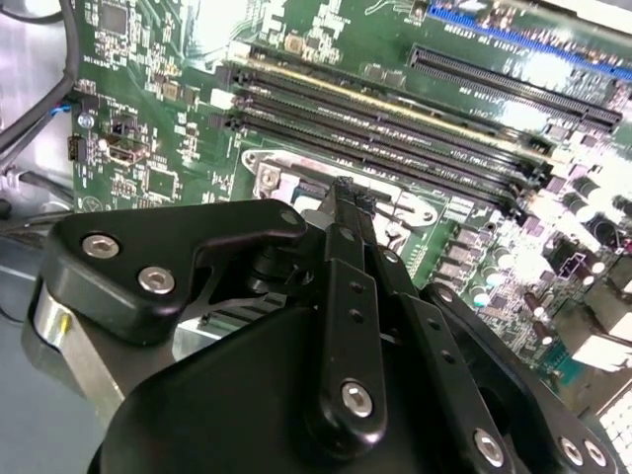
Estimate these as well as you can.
Question: how far away is the point at [24, 125] from the camera in this shot
[cm]
Answer: 16 cm from the camera.

Question: Determine whether the point at [311, 361] is positioned farther from the camera than the point at [284, 284]. (yes/no)
Answer: No.

Question: Tell me the distance from the viewpoint to the point at [498, 113]. [cm]
Answer: I'd estimate 17 cm.

Question: For this photo, is the point at [308, 269] or the point at [455, 156] closer to the camera?
Answer: Going with the point at [308, 269].

Question: Along the viewing direction, how far away is the point at [409, 302] (cm)?
Answer: Close to 10 cm.

Question: how far between the point at [24, 125] and the point at [498, 113]
[cm]
Answer: My estimate is 20 cm.

Question: Based on this photo, what's the distance between the point at [284, 284] and the point at [455, 156] (cm)?
Answer: roughly 11 cm

Question: I'd like to know the distance between the point at [311, 361] and the point at [409, 302]. [cm]
Answer: Roughly 4 cm.

